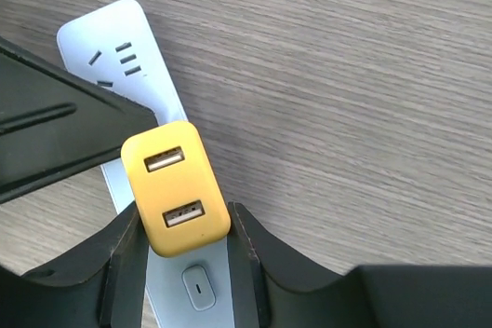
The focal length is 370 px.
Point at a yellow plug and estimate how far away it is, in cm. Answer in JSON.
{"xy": [182, 210], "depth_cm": 12.4}
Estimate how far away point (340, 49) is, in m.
0.19
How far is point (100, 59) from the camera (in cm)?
17.1
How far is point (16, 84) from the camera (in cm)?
13.1
